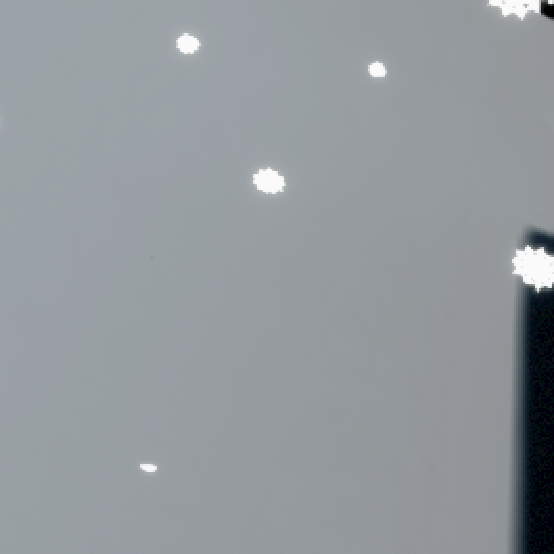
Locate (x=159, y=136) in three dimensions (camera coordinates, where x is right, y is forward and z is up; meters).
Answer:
(-1.02, 5.74, 1.25)

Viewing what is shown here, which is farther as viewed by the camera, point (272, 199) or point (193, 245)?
point (272, 199)

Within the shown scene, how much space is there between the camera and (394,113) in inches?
264

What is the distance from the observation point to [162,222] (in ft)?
16.9

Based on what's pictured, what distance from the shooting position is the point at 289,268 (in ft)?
17.0

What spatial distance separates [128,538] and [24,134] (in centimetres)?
321

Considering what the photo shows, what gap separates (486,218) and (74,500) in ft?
13.2

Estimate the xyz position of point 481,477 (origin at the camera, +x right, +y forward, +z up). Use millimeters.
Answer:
(1302, 4530, -1208)

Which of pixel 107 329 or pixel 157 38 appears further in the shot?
pixel 157 38

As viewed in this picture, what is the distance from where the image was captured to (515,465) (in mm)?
4614

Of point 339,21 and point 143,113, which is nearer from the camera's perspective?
point 143,113

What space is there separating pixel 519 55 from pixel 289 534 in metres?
6.54

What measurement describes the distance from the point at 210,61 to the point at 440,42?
306 cm

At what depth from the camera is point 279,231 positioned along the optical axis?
5.38 m

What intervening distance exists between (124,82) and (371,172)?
96.7 inches

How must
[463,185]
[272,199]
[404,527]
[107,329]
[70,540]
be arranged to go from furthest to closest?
1. [463,185]
2. [272,199]
3. [107,329]
4. [404,527]
5. [70,540]

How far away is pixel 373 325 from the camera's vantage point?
5.05 m

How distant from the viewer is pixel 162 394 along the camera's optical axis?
4363 millimetres

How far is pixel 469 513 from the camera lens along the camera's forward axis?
438cm

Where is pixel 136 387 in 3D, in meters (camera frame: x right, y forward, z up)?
(-0.85, 4.35, -0.63)

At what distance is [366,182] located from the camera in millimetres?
5957

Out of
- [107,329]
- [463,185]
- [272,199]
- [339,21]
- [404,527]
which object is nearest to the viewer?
[404,527]

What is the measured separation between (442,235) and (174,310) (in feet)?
7.97
